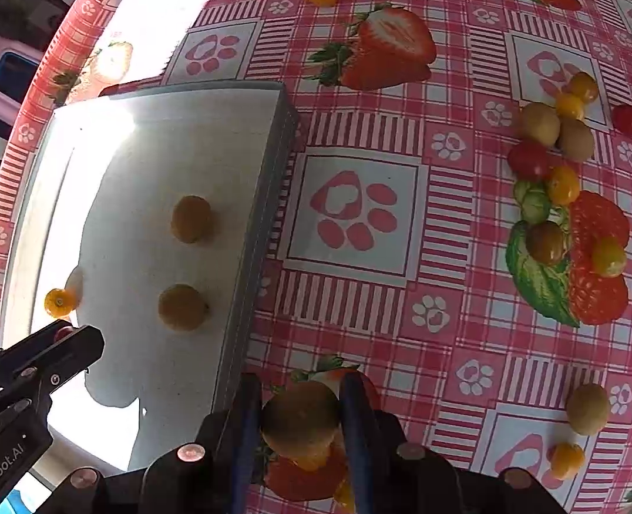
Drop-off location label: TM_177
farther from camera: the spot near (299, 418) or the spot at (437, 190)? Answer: The spot at (437, 190) sits farther back.
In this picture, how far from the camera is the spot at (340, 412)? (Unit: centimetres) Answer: I'd say 10.7cm.
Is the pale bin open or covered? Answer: Open at the top
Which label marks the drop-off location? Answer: TM_177
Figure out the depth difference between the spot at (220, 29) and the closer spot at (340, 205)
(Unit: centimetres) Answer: I'd say 5.3cm.
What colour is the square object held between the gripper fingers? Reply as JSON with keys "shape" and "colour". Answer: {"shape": "round, not square", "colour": "brown"}
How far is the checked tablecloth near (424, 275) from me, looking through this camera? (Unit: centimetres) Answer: The checked tablecloth near (424, 275) sits about 18.0cm away.
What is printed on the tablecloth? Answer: It has red and white checks and stripes with paw prints and strawberries.
